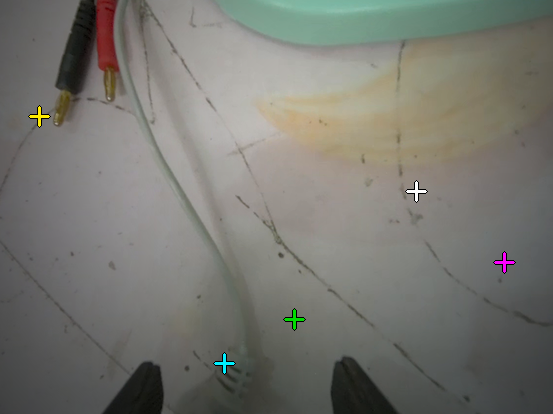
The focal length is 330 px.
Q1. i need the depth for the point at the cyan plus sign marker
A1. around 0.117m

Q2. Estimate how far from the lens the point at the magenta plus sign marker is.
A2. around 0.123m

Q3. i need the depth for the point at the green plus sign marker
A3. around 0.121m

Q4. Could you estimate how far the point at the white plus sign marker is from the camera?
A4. around 0.124m

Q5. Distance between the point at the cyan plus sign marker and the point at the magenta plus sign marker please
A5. around 0.102m

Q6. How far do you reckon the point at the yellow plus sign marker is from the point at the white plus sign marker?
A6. around 0.148m

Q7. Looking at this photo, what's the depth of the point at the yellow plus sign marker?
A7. around 0.122m

